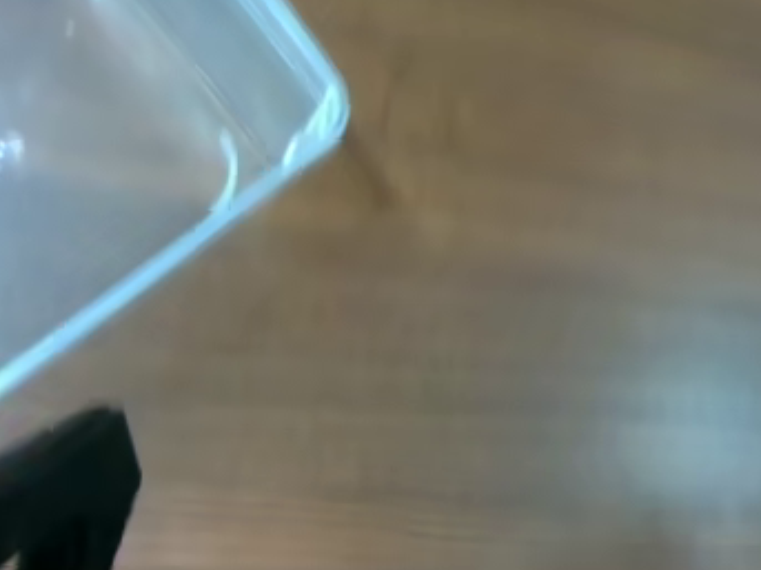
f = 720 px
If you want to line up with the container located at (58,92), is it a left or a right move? left
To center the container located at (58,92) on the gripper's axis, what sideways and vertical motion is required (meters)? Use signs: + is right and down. -0.188, 0.030
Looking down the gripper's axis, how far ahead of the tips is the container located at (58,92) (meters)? 0.234
